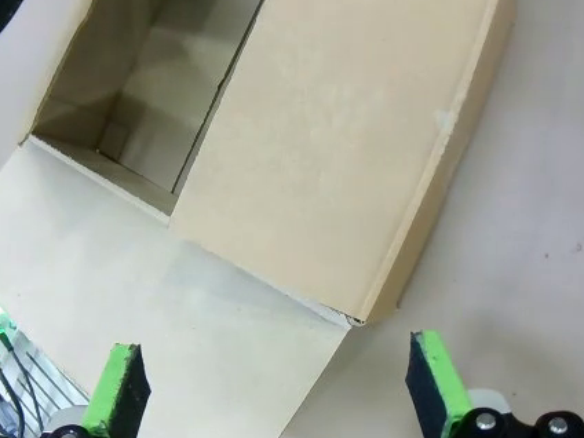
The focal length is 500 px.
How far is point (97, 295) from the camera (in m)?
0.328
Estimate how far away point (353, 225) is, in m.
0.260
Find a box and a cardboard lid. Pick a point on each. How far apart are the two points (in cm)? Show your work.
Box: at (283, 99), depth ≈ 26.5 cm
Cardboard lid: at (313, 172), depth ≈ 26.3 cm
Offset in the image plane ≈ 4.3 cm
Depth offset = 26.5 − 26.3 = 0.2 cm
Straight-line distance = √(offset in the image plane² + depth offset²) = √(4.3² + 0.2²) = 4.3 cm
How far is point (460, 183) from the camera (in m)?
0.347
